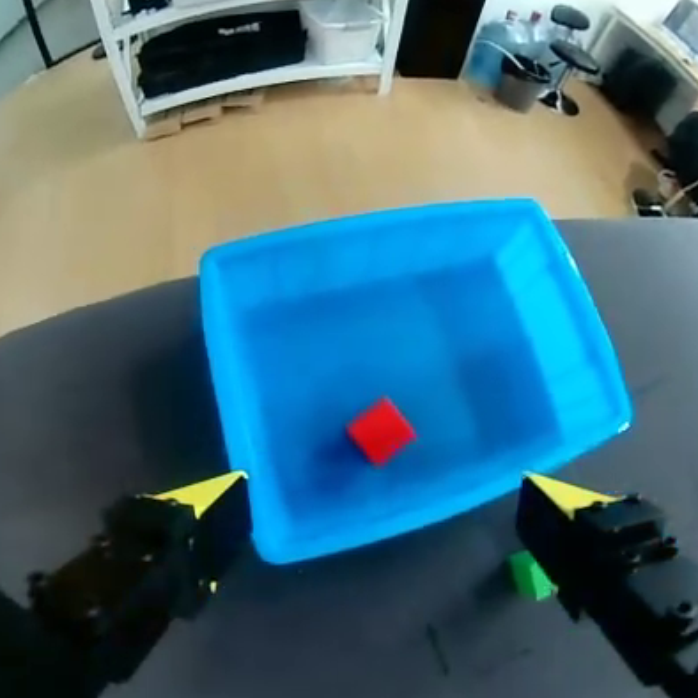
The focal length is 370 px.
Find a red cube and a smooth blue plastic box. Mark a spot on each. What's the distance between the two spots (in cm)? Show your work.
Red cube: pixel (380, 431), depth ~ 20.6 cm
Smooth blue plastic box: pixel (491, 335), depth ~ 27.2 cm
Offset in the image plane ~ 10.0 cm
Depth offset = 27.2 - 20.6 = 6.6 cm
Distance = sqrt(offset in the image plane**2 + depth offset**2) = sqrt(10.0**2 + 6.6**2) = 12.0 cm
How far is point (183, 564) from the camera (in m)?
0.060
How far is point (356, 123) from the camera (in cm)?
131.8
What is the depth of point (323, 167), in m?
1.211
